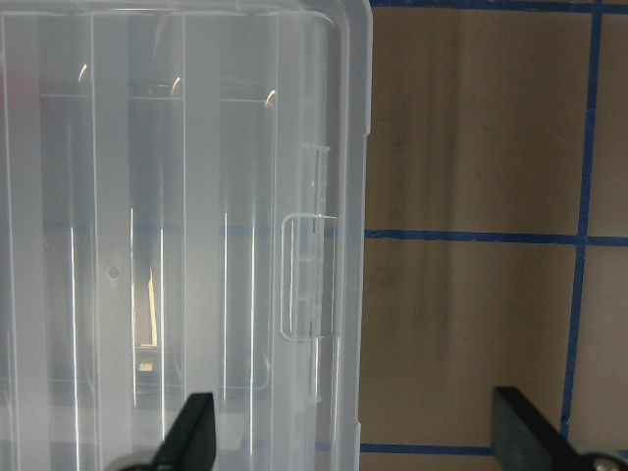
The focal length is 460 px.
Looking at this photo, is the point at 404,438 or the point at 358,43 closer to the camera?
the point at 358,43

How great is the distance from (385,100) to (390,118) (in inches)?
0.73

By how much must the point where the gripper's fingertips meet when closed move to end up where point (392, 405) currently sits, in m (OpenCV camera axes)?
(0.073, 0.129, 0.341)

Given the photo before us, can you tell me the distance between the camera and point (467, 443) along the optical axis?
0.505m

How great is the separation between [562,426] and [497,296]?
165 mm

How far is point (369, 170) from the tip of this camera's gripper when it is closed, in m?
0.345

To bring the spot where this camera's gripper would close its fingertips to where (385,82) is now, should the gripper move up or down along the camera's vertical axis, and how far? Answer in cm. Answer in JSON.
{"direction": "up", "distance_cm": 21.5}

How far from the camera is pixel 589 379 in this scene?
1.628 ft

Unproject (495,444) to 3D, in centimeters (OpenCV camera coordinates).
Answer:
(5.6, 6.6, 14.3)

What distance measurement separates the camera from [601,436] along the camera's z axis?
1.647 ft

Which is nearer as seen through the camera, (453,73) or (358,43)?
(358,43)

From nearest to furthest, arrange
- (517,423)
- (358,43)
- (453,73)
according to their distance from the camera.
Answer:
(517,423), (358,43), (453,73)

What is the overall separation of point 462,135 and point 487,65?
75 mm

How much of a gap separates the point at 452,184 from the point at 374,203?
0.277 feet

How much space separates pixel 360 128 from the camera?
1.009 feet

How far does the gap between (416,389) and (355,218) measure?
27.5 cm

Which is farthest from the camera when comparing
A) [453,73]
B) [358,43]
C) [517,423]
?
[453,73]

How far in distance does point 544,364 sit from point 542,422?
0.429 metres

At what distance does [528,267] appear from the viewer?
486 millimetres

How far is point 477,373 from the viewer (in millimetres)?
497

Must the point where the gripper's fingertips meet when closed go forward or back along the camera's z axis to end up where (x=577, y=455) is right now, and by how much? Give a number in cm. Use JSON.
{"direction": "back", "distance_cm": 5.1}

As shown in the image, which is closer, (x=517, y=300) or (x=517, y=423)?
(x=517, y=423)

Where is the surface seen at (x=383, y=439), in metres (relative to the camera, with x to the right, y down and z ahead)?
(0.074, 0.225, 0.505)

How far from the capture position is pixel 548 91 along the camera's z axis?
1.539ft

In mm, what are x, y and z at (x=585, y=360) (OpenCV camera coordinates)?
(293, 136, 494)

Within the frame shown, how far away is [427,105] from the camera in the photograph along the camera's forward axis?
47.1 centimetres

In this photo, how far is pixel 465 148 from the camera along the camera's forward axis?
475 millimetres
